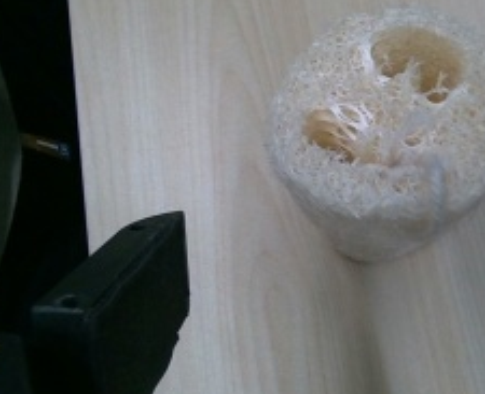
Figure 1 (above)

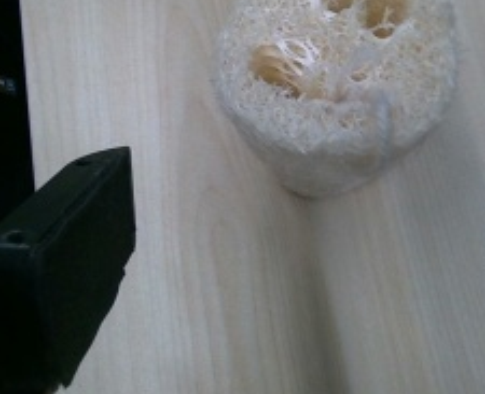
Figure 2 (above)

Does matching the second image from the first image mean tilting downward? yes
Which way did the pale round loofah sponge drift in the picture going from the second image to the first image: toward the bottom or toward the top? toward the bottom
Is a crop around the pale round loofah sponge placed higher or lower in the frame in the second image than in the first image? higher
